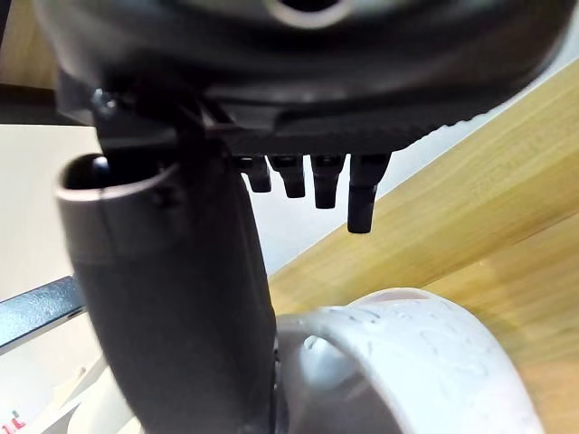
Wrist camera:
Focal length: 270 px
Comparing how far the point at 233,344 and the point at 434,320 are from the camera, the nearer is the point at 233,344.
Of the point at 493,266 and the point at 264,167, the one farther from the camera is the point at 493,266.
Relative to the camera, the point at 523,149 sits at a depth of 117 millimeters.
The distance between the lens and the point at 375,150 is 71 millimeters.
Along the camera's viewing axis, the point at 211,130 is 58 millimeters out.
